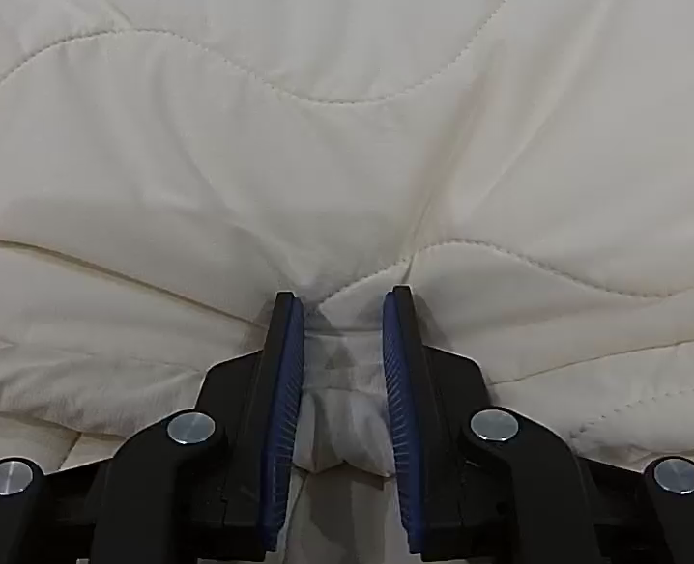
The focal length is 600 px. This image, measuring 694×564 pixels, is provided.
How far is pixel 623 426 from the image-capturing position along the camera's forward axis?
9.5 cm

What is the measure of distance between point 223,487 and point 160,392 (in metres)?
0.04

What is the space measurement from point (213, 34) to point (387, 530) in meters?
0.12

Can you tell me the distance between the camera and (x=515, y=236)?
111 mm

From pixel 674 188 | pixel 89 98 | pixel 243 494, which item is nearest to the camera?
pixel 243 494

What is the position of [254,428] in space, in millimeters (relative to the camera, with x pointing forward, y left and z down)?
(82, 13, 21)

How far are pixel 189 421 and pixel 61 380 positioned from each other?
44 mm

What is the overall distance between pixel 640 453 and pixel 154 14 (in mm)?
146

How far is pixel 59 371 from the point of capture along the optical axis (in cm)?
10.8

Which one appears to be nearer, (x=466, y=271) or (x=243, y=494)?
(x=243, y=494)

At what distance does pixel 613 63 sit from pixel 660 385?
0.232 feet

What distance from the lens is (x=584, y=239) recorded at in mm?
107

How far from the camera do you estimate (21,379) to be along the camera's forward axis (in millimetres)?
107

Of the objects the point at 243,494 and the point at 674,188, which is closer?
the point at 243,494

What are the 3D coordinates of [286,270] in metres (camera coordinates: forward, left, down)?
(0.118, 0.012, -0.002)

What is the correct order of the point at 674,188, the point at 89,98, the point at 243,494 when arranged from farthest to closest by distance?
the point at 89,98
the point at 674,188
the point at 243,494

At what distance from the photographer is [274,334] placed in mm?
102

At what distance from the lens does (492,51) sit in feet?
0.41

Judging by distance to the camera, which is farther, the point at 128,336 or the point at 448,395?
the point at 128,336

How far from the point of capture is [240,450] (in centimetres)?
7.8

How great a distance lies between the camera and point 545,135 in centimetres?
11.6

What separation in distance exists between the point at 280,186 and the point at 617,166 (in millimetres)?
68

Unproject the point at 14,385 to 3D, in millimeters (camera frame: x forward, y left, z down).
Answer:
(106, 66, 24)
